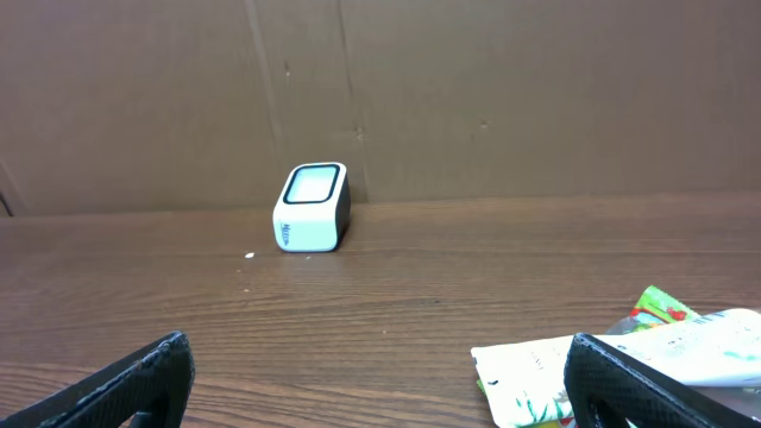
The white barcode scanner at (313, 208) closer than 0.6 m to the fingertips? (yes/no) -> yes
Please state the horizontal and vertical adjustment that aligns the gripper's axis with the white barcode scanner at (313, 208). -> left 0.088 m / down 0.138 m
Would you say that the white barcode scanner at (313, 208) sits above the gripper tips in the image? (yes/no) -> yes
